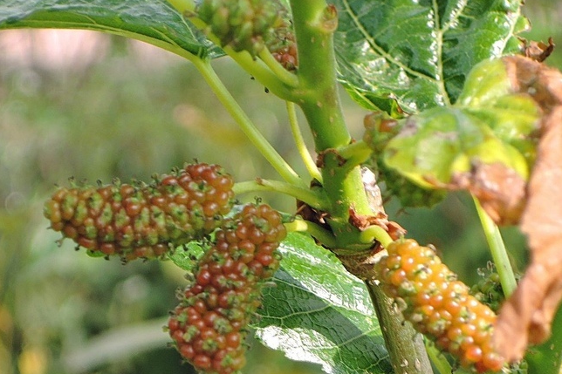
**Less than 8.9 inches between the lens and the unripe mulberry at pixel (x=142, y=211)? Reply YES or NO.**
YES.

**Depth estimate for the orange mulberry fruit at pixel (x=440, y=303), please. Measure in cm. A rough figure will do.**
About 17 centimetres.

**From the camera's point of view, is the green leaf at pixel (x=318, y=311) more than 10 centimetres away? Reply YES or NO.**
YES.

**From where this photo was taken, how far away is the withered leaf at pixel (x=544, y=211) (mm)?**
About 145 millimetres.

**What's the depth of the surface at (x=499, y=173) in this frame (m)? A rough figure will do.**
About 0.15 metres.

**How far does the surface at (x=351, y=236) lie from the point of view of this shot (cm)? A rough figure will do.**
About 18 centimetres.

